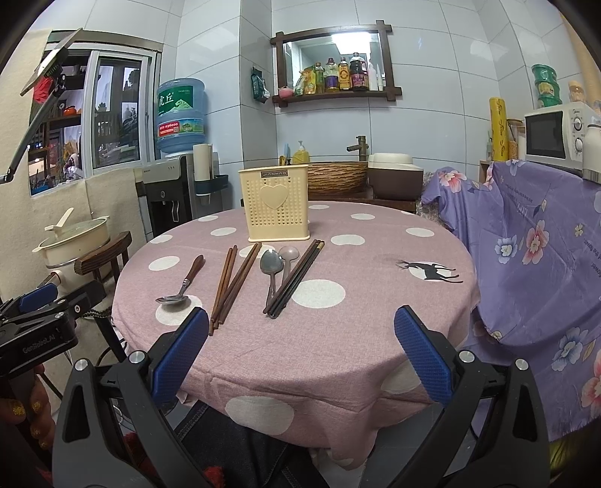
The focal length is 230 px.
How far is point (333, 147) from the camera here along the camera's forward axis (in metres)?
1.28

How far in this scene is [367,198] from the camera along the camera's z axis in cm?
88.6

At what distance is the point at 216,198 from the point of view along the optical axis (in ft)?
3.73

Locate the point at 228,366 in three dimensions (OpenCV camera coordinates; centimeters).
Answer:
(-6.6, 11.4, 18.2)

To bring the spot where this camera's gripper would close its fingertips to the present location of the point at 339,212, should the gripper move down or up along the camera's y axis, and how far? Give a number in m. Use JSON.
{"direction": "up", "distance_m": 0.128}

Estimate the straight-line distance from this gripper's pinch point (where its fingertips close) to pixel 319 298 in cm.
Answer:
16.0

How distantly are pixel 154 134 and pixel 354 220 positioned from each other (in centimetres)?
117.9

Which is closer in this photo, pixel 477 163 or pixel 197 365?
pixel 197 365

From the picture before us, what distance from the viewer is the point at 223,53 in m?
0.87

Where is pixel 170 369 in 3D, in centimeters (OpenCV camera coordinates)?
(-4.9, 4.7, 6.6)

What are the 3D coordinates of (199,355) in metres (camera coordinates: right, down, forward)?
(-0.100, 0.112, 0.193)

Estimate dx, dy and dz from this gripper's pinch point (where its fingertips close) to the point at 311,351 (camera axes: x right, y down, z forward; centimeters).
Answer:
(0.8, 6.6, 7.1)

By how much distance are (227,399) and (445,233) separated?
1.774 feet

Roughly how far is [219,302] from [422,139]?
1320 mm

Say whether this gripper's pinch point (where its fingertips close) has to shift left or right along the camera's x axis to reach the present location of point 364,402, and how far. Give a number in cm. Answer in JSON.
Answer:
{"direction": "right", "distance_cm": 5.7}

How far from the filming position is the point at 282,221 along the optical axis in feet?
1.55

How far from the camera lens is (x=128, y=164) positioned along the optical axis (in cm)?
90.7

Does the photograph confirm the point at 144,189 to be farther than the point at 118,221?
Yes

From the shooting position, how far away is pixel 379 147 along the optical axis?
119.7 centimetres

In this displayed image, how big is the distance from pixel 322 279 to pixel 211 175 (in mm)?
828

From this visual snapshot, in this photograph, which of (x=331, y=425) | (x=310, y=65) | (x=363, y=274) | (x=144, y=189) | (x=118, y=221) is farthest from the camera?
(x=310, y=65)

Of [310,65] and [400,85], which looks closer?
[400,85]

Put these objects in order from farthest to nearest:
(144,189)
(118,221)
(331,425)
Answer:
(144,189) > (118,221) > (331,425)

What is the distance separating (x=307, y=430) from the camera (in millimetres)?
167

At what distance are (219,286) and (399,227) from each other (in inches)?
16.98

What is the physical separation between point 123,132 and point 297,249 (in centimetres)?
121.9

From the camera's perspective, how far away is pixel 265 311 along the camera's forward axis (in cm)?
25.5
